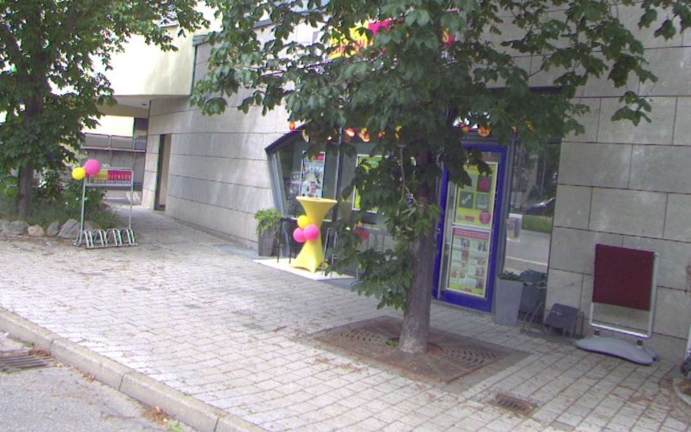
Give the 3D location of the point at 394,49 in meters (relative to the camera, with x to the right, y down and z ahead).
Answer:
(0.33, -1.07, 4.18)

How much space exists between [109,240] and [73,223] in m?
0.68

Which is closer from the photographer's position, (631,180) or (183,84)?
(631,180)

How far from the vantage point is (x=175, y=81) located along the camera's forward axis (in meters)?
15.1

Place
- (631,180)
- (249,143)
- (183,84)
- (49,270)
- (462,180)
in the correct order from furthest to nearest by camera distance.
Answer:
(183,84), (249,143), (49,270), (631,180), (462,180)

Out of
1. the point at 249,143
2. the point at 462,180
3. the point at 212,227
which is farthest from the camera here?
the point at 212,227

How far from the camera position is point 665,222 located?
278 inches

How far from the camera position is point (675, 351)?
6.98 meters

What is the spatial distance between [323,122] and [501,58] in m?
1.86

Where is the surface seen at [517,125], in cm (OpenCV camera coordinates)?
(148, -76, 548)

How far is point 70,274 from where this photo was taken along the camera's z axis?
8133mm

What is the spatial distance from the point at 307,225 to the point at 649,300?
16.9 ft

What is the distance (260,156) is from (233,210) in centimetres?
136

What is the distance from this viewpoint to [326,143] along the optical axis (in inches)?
230

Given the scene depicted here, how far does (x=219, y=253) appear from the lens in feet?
35.9

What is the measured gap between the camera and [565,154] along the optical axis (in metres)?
7.73

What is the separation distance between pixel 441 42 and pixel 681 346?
483cm

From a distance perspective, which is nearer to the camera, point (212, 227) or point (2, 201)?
point (2, 201)

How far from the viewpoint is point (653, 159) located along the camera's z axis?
7.12 meters

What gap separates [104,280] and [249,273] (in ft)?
7.25

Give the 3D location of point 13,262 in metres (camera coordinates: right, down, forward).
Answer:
(-4.52, 0.61, 8.45)

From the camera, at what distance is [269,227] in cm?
1102

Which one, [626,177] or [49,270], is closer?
[626,177]
